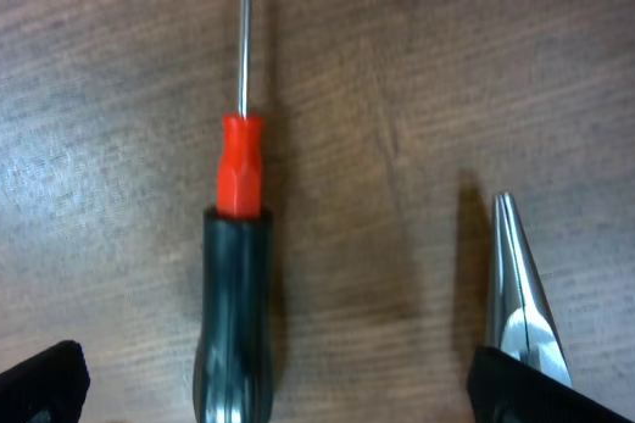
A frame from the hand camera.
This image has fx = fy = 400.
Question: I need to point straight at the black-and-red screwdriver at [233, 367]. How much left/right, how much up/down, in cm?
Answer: left 1, down 1

